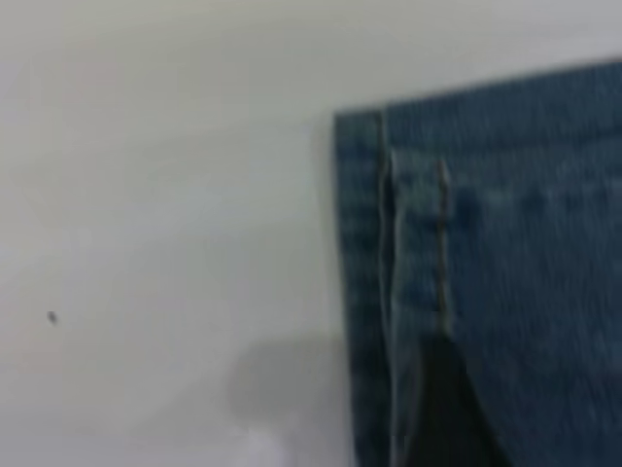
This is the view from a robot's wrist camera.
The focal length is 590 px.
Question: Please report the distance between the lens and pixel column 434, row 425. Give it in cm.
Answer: 9.1 cm

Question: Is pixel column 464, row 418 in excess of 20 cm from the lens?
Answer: no

